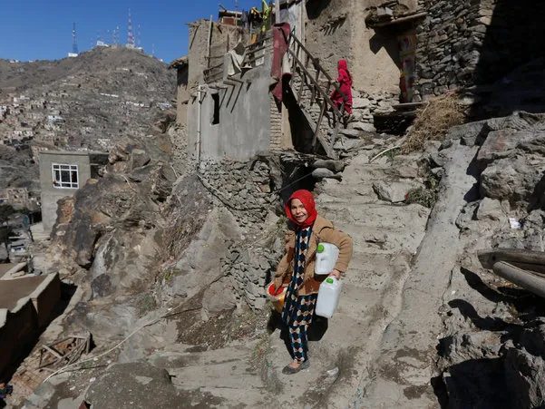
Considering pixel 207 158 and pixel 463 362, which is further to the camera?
pixel 207 158

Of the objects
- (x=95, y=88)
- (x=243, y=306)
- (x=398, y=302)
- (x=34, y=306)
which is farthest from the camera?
(x=95, y=88)

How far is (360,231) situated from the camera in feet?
16.7

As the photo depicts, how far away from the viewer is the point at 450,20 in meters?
7.79

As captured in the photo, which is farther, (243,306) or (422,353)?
(243,306)

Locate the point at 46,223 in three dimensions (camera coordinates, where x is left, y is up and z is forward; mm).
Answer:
(14763, -1245, 24120)

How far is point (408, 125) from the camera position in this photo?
9.04 metres

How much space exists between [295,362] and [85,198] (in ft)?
60.5

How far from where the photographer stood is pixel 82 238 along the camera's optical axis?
55.5 feet

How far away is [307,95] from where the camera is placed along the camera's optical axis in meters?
10.2

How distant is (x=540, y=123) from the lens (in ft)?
16.5

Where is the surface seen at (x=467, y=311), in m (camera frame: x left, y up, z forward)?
(-1.76, -0.97, 3.32)

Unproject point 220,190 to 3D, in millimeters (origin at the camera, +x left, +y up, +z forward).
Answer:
(1617, 426, 11516)

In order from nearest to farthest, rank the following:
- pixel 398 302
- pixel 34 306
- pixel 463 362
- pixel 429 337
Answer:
pixel 463 362
pixel 429 337
pixel 398 302
pixel 34 306

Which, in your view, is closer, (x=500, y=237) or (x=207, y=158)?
(x=500, y=237)

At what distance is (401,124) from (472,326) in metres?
7.03

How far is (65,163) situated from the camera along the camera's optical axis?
23.5 metres

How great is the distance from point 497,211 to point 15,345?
13.2 m

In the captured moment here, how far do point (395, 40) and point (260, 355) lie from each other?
9647 millimetres

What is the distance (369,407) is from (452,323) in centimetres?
112

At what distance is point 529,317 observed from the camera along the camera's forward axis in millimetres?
2795

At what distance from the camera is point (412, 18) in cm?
962

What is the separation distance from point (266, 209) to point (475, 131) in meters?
5.71
